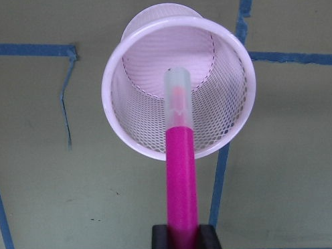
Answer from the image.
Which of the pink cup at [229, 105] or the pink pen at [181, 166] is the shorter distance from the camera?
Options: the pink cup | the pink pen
the pink pen
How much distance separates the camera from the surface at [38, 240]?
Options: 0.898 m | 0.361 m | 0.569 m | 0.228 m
0.361 m
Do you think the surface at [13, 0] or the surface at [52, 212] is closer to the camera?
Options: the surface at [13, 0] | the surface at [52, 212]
the surface at [13, 0]
